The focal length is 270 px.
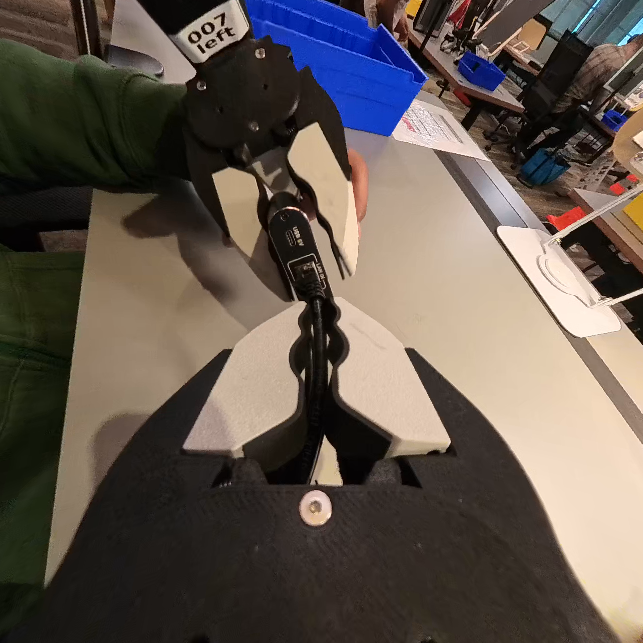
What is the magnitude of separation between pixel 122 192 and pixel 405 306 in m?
0.322

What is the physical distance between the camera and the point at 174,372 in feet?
0.671

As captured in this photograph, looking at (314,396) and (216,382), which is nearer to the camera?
(216,382)

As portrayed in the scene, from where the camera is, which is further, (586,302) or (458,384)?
(586,302)

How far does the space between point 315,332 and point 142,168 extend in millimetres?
249

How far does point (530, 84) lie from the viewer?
3.031 meters

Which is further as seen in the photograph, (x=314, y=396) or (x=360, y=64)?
(x=360, y=64)

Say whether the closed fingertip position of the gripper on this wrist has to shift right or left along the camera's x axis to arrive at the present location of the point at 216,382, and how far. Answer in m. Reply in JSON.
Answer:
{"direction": "left", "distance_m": 0.031}

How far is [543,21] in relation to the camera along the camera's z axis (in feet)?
11.408

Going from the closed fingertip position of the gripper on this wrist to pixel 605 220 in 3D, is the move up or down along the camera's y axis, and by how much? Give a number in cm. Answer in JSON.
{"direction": "up", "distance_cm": 46.4}

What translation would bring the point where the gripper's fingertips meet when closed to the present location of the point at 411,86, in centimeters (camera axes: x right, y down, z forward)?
(15.3, -38.7, 31.0)

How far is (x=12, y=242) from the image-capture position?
0.341m

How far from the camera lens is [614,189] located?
2517 millimetres

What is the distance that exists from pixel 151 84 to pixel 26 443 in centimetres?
30.1

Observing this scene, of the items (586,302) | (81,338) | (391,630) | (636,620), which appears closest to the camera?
(391,630)

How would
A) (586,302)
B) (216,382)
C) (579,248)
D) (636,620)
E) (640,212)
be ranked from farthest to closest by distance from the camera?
(579,248)
(640,212)
(586,302)
(636,620)
(216,382)

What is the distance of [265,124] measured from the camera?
0.163m

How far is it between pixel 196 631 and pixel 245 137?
203mm

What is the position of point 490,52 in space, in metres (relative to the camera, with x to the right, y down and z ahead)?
(1.318, -2.101, 2.104)

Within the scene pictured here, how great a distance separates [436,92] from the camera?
378.7 cm

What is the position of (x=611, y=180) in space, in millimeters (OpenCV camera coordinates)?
(4498, -2191, 4187)

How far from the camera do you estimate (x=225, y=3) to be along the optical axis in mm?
130

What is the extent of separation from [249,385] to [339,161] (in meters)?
0.145

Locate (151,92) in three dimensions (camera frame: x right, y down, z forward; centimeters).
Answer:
(-13.9, -18.7, 22.1)

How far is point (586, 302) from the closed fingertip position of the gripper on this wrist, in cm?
53.7

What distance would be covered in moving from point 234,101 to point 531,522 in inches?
8.87

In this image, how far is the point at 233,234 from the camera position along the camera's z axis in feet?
0.561
